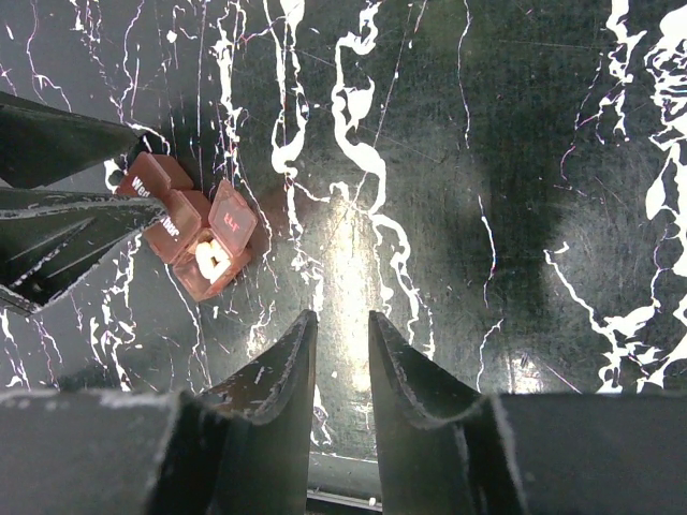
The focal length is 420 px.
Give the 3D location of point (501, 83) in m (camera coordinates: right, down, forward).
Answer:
(0.068, -0.079, 0.184)

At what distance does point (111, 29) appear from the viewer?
0.257 metres

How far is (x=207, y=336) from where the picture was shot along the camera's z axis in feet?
0.891

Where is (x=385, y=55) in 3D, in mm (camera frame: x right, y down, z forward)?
(18, -99, 200)

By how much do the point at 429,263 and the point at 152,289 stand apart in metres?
0.187

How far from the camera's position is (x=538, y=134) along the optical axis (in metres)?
0.183

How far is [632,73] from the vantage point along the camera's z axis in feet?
0.547

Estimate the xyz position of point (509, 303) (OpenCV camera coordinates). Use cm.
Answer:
(7.7, 2.0, 20.0)

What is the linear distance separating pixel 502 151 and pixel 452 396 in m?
0.145

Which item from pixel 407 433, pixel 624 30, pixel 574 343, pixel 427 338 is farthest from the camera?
pixel 427 338

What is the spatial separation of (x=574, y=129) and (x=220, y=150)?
0.600 feet

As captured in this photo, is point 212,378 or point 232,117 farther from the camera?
point 212,378

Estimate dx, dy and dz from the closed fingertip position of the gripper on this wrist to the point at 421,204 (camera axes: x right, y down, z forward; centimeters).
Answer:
(3.8, -4.8, 5.8)

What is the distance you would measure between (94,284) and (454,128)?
0.880 feet

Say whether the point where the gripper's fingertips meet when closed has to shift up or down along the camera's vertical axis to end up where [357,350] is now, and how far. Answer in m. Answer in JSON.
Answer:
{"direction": "down", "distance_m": 0.030}

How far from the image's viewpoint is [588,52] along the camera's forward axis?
0.560 feet

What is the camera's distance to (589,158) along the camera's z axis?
17.7 centimetres

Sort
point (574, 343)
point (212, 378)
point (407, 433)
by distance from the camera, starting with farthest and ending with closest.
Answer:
point (212, 378), point (574, 343), point (407, 433)

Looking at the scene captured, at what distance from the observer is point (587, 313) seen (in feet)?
0.620

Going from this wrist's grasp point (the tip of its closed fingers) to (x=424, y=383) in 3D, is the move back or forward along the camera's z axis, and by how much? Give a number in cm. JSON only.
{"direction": "back", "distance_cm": 6.5}

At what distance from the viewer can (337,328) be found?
23.6cm

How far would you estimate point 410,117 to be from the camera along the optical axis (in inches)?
7.92

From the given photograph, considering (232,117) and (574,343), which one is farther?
(232,117)

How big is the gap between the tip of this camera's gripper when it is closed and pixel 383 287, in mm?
76

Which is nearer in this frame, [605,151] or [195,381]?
[605,151]

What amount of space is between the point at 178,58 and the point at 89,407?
25.8 cm

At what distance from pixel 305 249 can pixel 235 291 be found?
0.057 m
